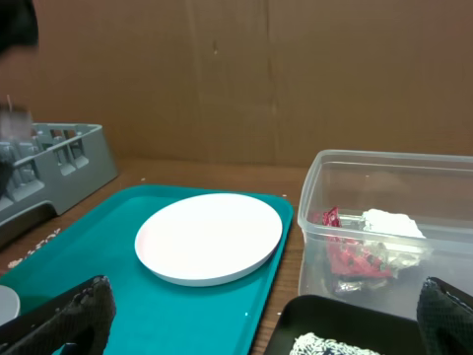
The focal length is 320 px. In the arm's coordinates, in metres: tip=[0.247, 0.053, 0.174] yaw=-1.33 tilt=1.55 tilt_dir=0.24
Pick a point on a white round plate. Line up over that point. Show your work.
White round plate: at (209, 238)
Spot straight below the gripper: below the image
Error right in the image ≈ -0.081 m
Error up in the image ≈ 0.271 m
Image right, in the arm's axes = (cos(yaw), sin(yaw)) = (cos(-1.33), sin(-1.33)) = (0.238, -0.971)
Image up, in the arm's axes = (-sin(yaw), cos(yaw)) = (0.971, 0.238)
Move = error right * image right + error up * image up = -0.081 * (0.238, -0.971) + 0.271 * (0.971, 0.238) = (0.244, 0.143) m
Goal = tip + move = (0.247, 0.053) + (0.244, 0.143) = (0.491, 0.196) m
Length of the move = sqrt(0.244^2 + 0.143^2) = 0.283 m
Lined up before the move (within 0.02 m)? 0.283 >= 0.02, so no
